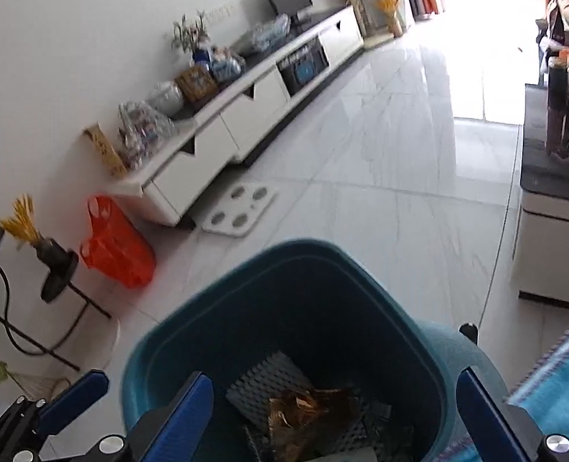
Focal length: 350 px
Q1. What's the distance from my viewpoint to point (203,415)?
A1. approximately 0.10 m

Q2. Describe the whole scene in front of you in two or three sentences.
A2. You are looking down into an open teal container holding crumpled brown and grey packaging, with dark gripper parts at the lower edges of the view. Behind it, a glossy white tiled floor stretches away beside a low white cabinet with various items on top. A red-orange bag sits on the floor near the wall at the left, and some blue fabric shows at the lower right.

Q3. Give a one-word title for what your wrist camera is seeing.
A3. Bin

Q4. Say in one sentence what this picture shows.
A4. An open dark teal bin with some crumpled wrappers inside stands on a shiny white tiled floor, with a long white cabinet along the wall behind it.

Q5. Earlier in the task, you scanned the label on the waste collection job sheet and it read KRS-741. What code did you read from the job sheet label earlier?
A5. The code you read from the job sheet label was KRS-741.

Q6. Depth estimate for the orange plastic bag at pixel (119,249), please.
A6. approximately 1.33 m

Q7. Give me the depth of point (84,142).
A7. approximately 1.39 m

